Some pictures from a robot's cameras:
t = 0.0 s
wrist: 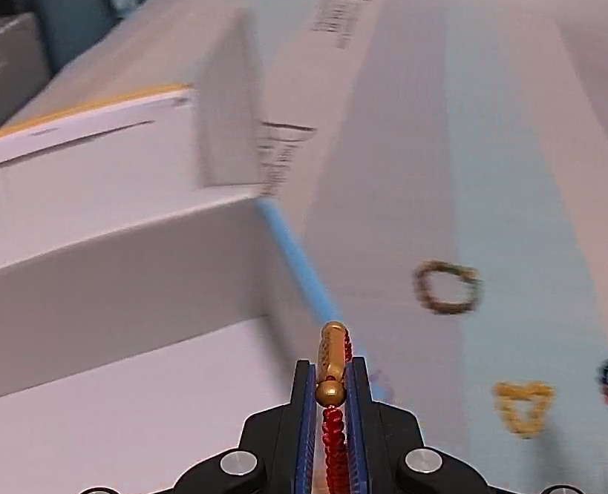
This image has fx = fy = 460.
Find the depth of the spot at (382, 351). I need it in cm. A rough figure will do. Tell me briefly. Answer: 34 centimetres, roughly.
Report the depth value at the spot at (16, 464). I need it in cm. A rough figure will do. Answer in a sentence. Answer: It's 26 centimetres away.
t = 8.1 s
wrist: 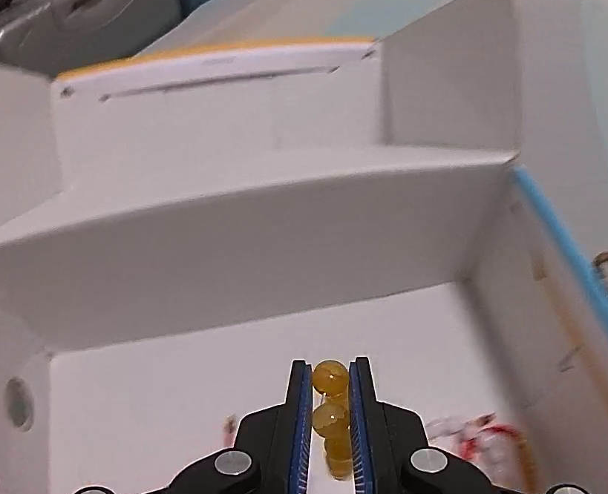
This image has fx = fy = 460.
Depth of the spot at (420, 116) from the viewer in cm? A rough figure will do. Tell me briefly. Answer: Somewhere near 39 centimetres.
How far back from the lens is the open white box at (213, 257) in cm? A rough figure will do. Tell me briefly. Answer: 26 centimetres or so.
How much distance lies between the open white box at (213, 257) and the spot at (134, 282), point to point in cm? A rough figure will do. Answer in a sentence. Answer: It's about 5 centimetres.
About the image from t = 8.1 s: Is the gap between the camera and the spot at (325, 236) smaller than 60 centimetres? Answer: Yep
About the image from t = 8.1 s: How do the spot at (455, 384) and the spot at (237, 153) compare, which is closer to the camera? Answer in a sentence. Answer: The nearer one is the spot at (455, 384).
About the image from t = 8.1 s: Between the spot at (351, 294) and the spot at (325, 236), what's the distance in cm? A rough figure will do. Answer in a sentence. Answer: It's about 7 centimetres.
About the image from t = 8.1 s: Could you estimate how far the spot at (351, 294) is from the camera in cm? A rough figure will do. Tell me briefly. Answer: About 32 centimetres from the camera.
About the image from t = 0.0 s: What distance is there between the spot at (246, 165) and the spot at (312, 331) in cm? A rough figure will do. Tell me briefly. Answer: ~13 centimetres
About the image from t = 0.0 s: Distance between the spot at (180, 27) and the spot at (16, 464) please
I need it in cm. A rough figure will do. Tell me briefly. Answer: Roughly 86 centimetres in a straight line.
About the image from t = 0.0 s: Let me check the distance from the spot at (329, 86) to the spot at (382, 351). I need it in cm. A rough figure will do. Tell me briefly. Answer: Roughly 48 centimetres in a straight line.
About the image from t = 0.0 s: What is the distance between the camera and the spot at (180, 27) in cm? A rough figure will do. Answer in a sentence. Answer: Its depth is about 85 centimetres.
